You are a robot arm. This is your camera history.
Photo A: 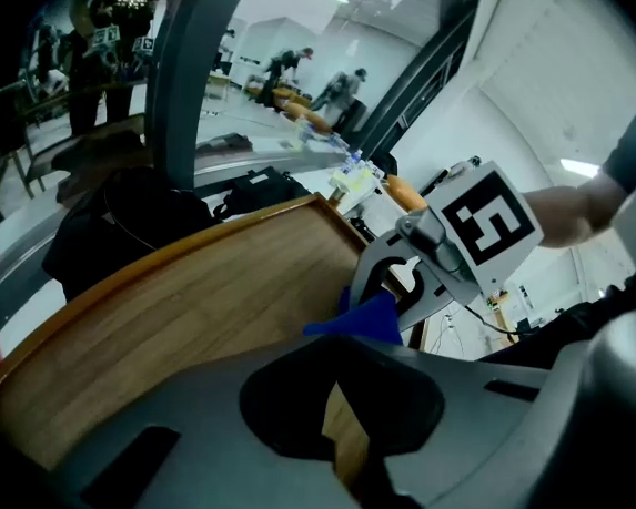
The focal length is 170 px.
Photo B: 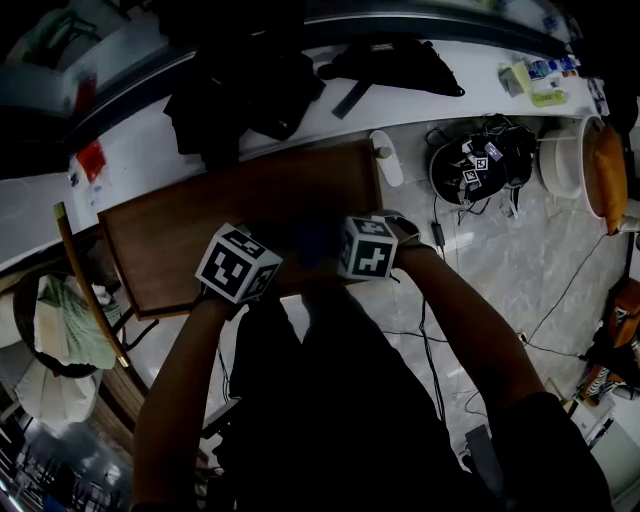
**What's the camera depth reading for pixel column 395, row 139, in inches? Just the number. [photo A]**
74.4

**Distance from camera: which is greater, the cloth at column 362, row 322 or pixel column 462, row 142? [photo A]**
pixel column 462, row 142

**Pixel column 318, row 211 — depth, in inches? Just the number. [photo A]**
10.6

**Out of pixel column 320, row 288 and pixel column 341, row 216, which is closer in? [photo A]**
pixel column 320, row 288

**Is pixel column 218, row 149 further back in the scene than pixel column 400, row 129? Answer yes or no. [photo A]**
no

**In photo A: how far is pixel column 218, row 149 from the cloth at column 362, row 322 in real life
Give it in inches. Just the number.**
33.1

